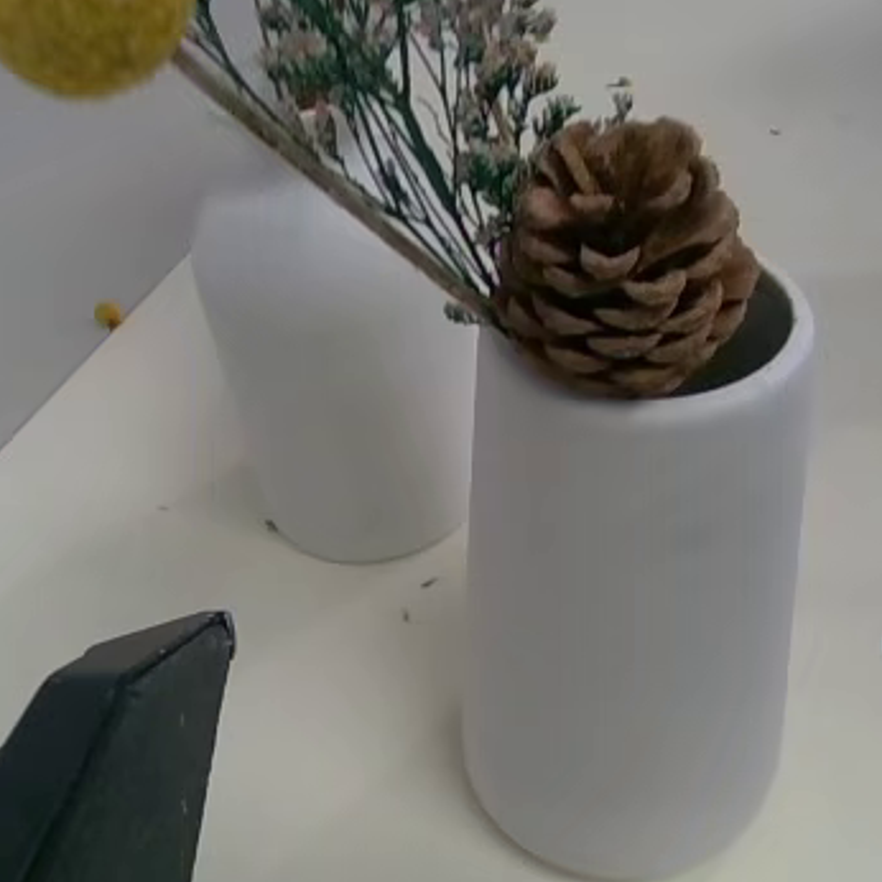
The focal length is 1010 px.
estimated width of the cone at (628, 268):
3.4 centimeters
